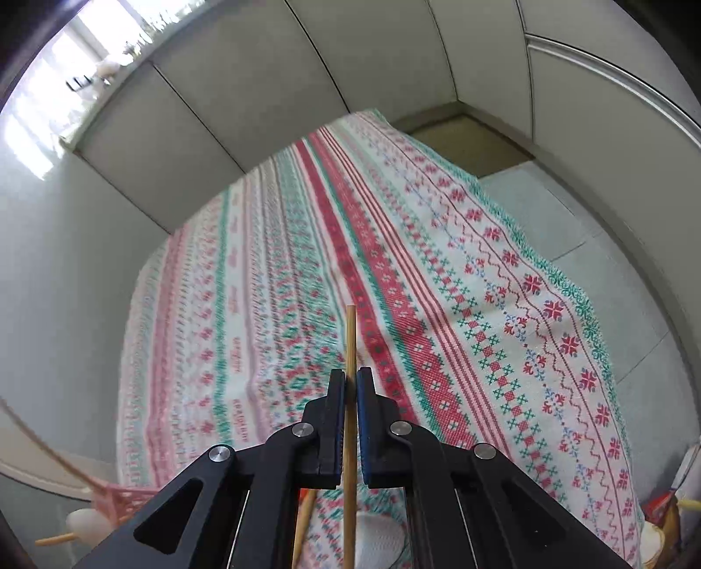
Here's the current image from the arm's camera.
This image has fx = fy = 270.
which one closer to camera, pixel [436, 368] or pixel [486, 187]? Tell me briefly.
Should be pixel [436, 368].
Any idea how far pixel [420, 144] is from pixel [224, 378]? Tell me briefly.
0.370 m
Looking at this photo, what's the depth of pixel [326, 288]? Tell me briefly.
Depth: 0.243 m.
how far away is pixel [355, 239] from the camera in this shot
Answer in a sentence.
That's 0.255 m.
